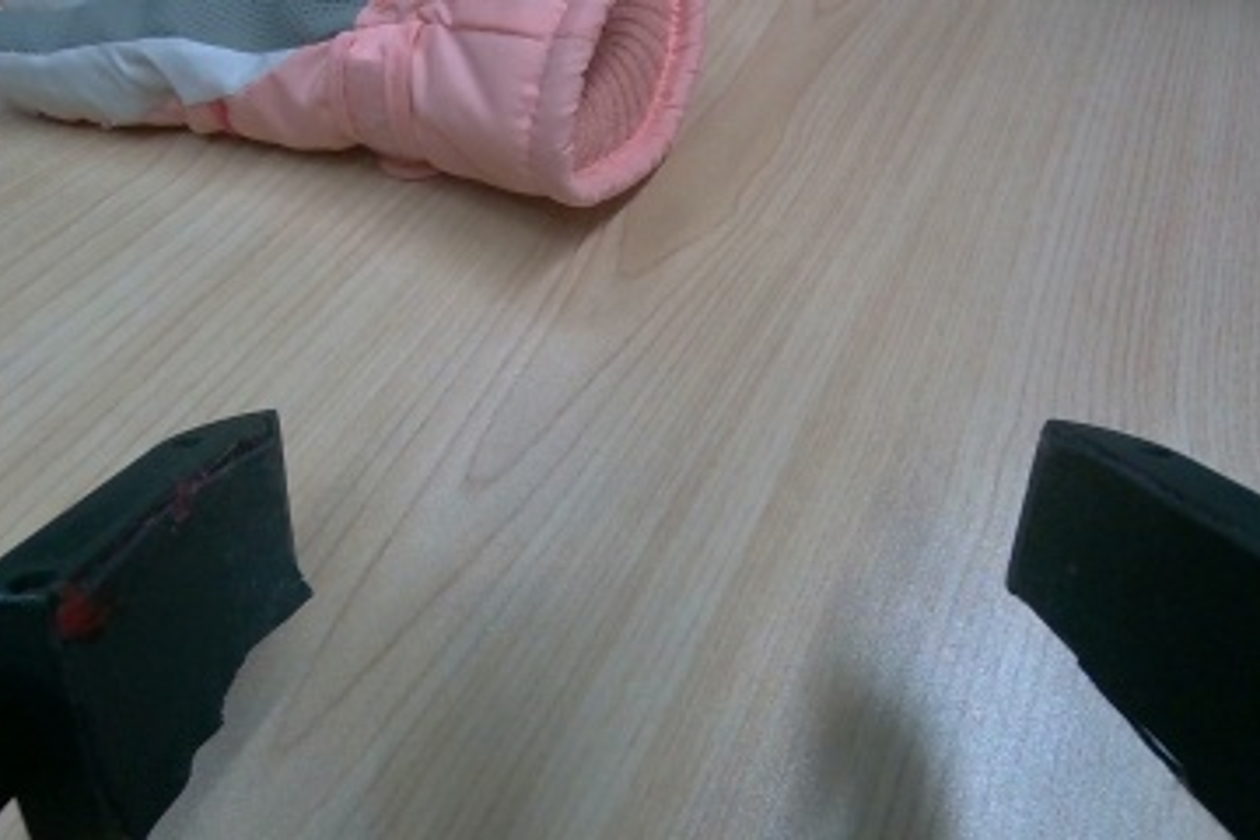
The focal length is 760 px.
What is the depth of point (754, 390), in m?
0.145
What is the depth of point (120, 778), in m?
0.063
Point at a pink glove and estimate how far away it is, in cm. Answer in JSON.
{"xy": [523, 96], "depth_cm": 14.8}
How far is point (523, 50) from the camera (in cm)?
14.5
